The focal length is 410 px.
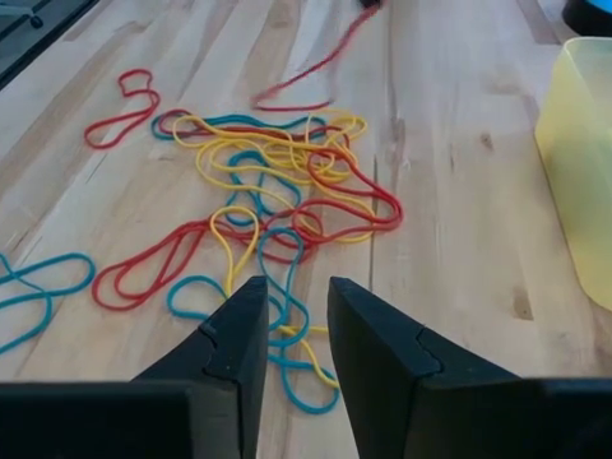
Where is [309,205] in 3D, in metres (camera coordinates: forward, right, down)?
(0.286, 0.001, -0.016)

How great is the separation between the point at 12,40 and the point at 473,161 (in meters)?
2.95

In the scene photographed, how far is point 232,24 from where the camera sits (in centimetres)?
47.1

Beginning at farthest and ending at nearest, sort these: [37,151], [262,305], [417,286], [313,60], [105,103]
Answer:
[313,60], [105,103], [37,151], [417,286], [262,305]

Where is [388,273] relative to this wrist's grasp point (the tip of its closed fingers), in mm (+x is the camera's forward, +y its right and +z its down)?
(144, 48, 8)

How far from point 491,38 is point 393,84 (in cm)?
14.0

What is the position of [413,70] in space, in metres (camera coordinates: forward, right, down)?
(0.402, 0.100, -0.150)

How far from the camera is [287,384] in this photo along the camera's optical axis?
0.21 m

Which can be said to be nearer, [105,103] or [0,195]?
[0,195]

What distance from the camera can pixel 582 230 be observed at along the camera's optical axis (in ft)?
0.82

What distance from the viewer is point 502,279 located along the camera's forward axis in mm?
254

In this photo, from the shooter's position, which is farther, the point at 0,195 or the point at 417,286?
the point at 0,195

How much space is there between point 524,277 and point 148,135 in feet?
0.95

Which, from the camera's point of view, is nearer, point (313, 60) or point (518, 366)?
point (518, 366)

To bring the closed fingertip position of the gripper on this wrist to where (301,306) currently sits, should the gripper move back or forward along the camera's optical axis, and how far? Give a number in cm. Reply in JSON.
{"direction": "forward", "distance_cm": 12.7}

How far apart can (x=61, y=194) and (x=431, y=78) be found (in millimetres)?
330

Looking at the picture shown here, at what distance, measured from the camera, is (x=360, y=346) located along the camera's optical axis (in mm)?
84

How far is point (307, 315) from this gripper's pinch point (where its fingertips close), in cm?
12.7

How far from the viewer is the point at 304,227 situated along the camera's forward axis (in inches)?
10.74

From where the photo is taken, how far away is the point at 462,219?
283mm

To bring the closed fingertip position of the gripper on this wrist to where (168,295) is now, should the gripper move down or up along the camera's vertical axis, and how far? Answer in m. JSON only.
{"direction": "down", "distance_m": 0.021}

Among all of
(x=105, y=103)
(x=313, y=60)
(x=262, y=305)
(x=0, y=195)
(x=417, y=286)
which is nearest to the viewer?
(x=262, y=305)

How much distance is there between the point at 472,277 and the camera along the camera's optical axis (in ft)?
0.83

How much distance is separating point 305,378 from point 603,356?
15.2 cm

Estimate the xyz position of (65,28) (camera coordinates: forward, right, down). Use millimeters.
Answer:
(471, -289, -242)

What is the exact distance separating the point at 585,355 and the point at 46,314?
294 mm

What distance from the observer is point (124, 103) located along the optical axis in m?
0.36
